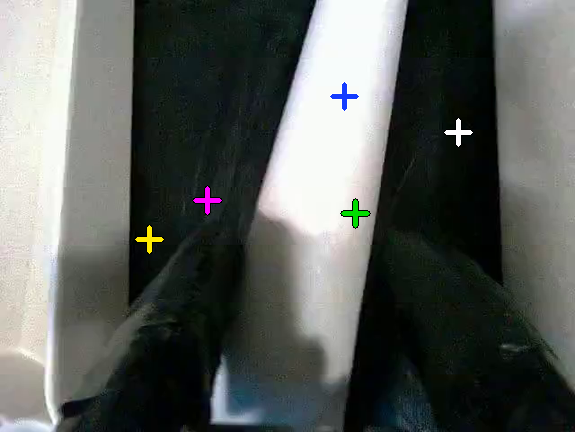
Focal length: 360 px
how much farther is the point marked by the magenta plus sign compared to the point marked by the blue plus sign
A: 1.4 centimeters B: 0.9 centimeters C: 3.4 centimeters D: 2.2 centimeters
C
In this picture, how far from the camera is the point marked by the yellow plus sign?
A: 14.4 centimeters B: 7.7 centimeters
A
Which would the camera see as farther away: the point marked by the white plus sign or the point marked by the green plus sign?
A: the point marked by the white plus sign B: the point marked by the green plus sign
A
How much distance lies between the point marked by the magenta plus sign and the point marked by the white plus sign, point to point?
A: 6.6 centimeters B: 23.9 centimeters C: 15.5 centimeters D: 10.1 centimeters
D
